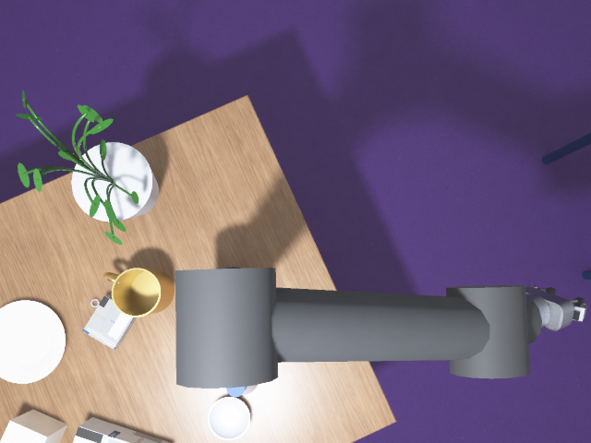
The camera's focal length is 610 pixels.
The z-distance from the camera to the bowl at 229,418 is 1.20 meters.
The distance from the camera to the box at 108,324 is 1.20 meters.
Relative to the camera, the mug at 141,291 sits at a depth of 1.23 meters.
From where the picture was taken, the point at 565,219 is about 1.88 meters away.
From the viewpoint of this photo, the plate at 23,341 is 1.23 meters away.
